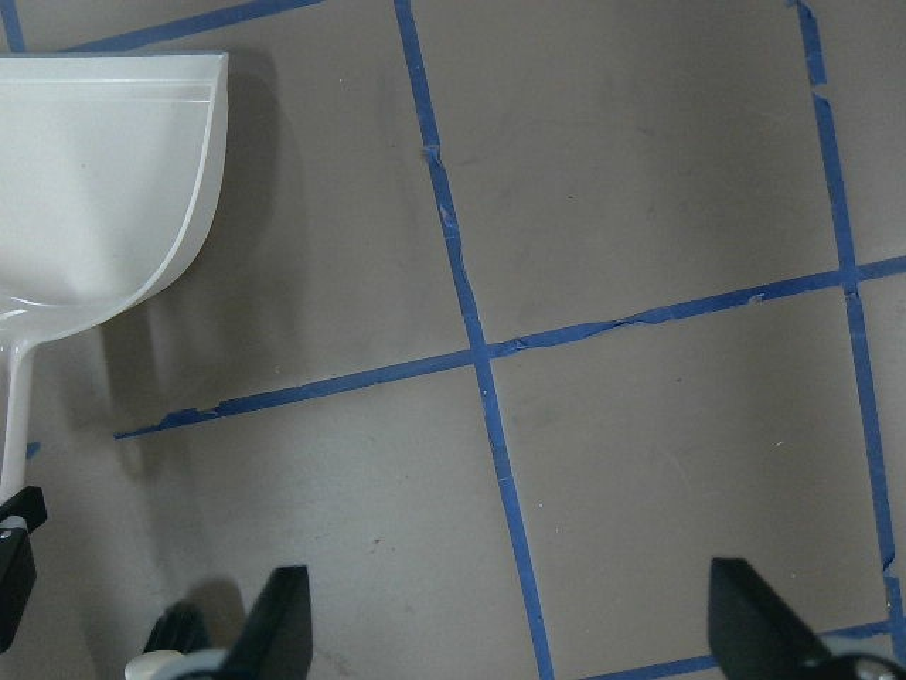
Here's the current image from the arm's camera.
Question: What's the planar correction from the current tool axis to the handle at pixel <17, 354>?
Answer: left 26.5 centimeters, then up 2.5 centimeters

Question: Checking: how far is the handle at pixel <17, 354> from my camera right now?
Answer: 37.8 centimeters

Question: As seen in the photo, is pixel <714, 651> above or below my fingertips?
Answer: below

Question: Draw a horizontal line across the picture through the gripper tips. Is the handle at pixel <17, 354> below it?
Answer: no

